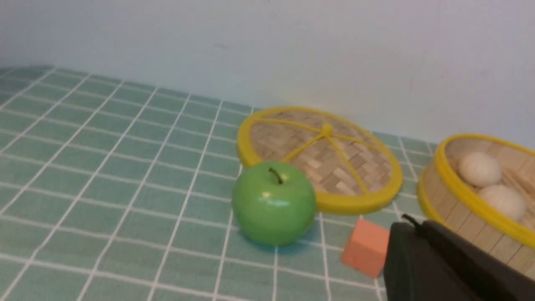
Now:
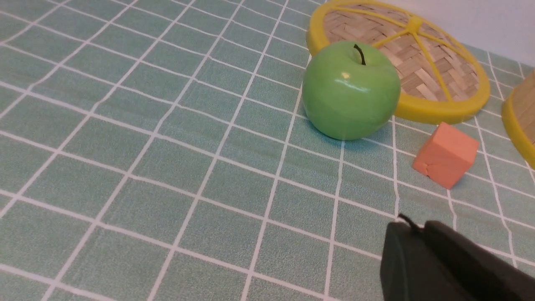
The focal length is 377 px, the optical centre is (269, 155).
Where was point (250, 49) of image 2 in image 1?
[185, 168]
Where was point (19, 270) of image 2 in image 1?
out of view
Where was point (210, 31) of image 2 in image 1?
[145, 156]
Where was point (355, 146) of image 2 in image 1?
[288, 249]
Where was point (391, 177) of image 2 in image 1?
[323, 275]
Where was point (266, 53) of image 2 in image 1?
[199, 170]
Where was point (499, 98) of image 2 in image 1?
[413, 180]
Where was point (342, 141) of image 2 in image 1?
[276, 247]
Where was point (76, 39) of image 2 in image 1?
[14, 186]
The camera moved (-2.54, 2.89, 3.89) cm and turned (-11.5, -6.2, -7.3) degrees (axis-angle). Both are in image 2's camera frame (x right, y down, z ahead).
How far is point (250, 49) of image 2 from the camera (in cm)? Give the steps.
Same point in image 1: (185, 168)
Lens distortion: small
With the camera's turn undone = (185, 168) rotated by (11.5, 6.2, 7.3) degrees = (230, 84)
Parallax in y = 84 - 49 = 35 px
Pixels from centre = 84 - 155 = -71 px
Depth = (focal length × move down - pixels from centre × move ahead) / parallax = (377 × 2.89 - (-71) × 3.89) / 35 = (1089.53 - (-276.19)) / 35 = 1365.72 / 35 = 39.0 cm
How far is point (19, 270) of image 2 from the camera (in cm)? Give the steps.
Same point in image 1: out of view, so can't triangulate
Estimated depth ≈ 19.5 cm
